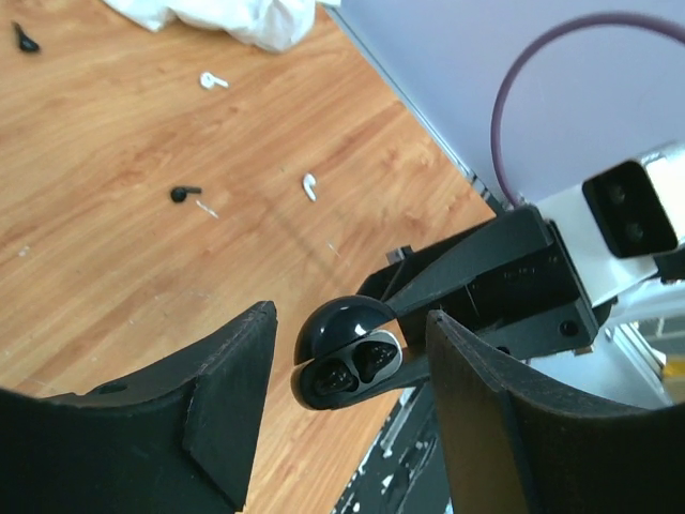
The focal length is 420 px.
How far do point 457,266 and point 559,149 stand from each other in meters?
0.578

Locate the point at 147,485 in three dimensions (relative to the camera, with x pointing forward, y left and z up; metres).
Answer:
(0.063, 0.031, -0.034)

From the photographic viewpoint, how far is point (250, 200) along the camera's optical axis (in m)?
0.457

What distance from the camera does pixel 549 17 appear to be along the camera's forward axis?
56.3cm

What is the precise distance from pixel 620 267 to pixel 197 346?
192 millimetres

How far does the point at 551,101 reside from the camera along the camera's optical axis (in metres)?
0.627

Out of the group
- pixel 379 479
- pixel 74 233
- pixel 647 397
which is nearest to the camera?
pixel 74 233

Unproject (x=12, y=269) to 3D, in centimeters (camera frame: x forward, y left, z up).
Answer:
(32.4, 26.4, -0.7)

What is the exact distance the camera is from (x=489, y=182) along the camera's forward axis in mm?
764

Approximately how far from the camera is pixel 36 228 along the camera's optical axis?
1.120ft

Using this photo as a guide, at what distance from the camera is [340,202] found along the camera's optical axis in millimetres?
523

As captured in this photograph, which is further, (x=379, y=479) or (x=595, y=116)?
(x=595, y=116)

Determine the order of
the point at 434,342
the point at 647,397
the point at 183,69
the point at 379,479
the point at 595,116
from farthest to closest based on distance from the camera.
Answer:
the point at 647,397, the point at 595,116, the point at 183,69, the point at 379,479, the point at 434,342

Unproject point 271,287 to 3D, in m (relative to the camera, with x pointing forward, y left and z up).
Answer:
(0.436, 0.081, -0.028)

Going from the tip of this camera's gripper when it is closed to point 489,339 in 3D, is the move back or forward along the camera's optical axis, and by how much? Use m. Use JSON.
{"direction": "forward", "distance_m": 0.045}

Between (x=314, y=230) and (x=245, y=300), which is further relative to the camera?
(x=314, y=230)

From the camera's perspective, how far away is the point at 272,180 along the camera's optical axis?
1.576ft

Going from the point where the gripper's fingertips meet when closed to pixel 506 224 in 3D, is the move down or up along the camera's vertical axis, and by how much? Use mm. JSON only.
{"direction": "up", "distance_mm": 35}

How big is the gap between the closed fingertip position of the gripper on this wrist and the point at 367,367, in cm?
3.2

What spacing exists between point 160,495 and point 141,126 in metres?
0.429

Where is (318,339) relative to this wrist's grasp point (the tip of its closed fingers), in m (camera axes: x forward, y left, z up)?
(0.009, 0.011, -0.011)

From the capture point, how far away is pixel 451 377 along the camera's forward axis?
0.104 metres

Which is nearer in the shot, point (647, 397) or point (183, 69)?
point (183, 69)

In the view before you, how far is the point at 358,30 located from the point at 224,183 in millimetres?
446

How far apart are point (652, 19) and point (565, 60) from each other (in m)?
0.103

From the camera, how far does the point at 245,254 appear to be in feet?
1.422

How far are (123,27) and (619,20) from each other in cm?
59.2
